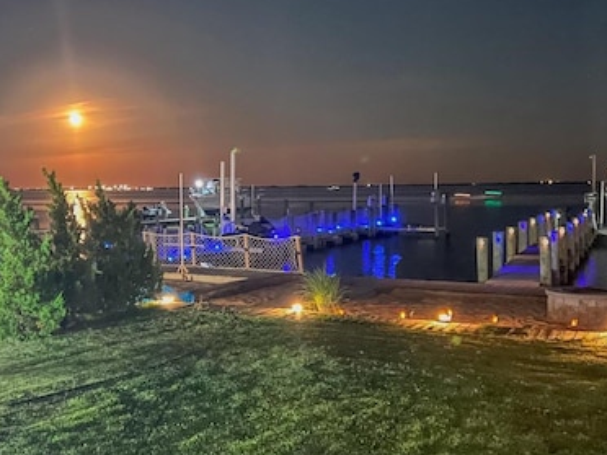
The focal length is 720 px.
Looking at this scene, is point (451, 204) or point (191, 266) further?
point (451, 204)

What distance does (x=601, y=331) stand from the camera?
27.7ft

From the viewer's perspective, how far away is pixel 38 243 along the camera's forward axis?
8.86 m

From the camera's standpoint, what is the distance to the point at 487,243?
59.1 feet

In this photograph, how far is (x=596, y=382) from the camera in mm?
6173

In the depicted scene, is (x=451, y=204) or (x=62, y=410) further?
(x=451, y=204)

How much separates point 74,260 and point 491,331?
208 inches

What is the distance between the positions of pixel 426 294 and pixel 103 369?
6272mm

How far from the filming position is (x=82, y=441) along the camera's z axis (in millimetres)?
4884

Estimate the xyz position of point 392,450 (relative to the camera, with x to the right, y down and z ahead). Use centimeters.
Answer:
(57, 143, 464)

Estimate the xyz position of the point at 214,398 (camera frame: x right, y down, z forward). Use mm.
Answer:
(-727, 1399, 5874)

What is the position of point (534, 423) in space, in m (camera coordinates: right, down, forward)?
(1.62, 1.38, 5.15)

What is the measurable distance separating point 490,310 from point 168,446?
258 inches

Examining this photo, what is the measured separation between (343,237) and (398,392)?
30.1m

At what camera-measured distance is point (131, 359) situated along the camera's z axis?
24.0 feet

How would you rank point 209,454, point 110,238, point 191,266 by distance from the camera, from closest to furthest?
point 209,454, point 110,238, point 191,266

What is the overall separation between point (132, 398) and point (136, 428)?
77cm

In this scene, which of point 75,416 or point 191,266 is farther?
point 191,266

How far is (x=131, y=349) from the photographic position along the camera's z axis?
7.77 meters

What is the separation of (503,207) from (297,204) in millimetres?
20524

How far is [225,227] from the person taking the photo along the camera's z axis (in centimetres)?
2276

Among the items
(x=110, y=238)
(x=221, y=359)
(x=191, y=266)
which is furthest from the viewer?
(x=191, y=266)

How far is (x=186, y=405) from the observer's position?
5.71 meters
